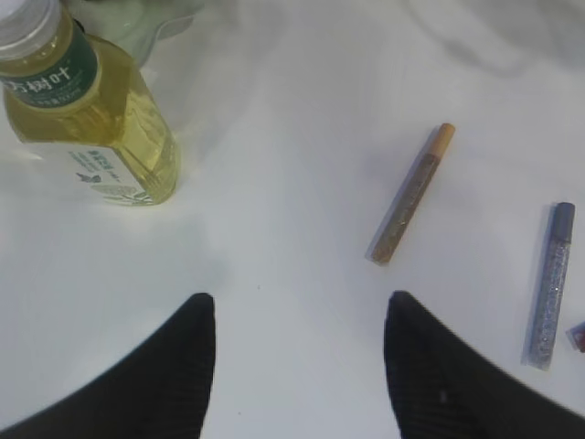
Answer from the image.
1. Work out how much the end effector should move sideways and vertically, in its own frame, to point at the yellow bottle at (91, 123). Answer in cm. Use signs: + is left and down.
+10.2, -3.0
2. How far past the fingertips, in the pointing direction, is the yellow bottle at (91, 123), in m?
0.120
